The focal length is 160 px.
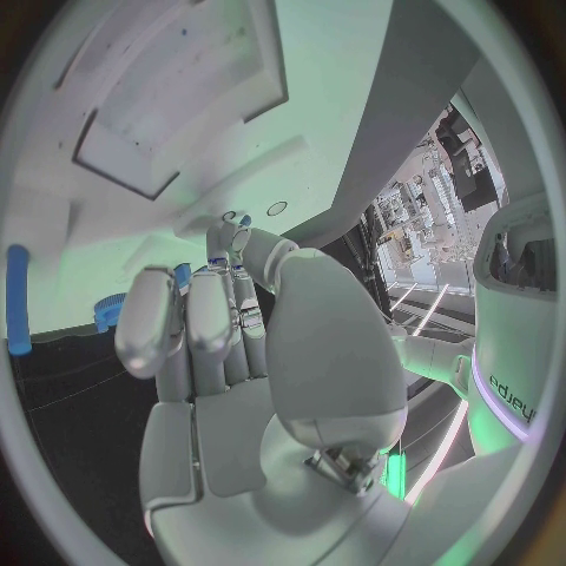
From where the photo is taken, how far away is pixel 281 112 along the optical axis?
66 mm

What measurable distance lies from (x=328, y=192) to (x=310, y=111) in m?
0.128

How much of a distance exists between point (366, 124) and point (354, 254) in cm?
64.3

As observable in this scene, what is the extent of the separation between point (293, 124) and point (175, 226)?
101 millimetres

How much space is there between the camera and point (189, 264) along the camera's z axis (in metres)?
0.166

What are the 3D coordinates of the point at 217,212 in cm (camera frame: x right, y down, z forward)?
(-4.7, -4.5, 11.8)

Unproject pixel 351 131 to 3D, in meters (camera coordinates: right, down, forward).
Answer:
(0.060, -0.097, 0.097)

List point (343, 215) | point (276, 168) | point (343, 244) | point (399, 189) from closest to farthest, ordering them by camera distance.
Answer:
point (276, 168) < point (343, 215) < point (343, 244) < point (399, 189)

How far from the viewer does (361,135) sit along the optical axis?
10.4 cm

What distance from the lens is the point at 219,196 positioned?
10.3 cm

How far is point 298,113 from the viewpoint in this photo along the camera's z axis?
7.0 centimetres

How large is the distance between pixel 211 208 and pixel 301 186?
88 millimetres

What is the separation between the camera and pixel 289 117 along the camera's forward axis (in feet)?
0.230

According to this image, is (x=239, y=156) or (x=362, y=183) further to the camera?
(x=362, y=183)

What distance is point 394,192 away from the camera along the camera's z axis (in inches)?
98.93

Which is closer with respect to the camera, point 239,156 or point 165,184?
point 165,184

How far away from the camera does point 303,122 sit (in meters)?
0.076
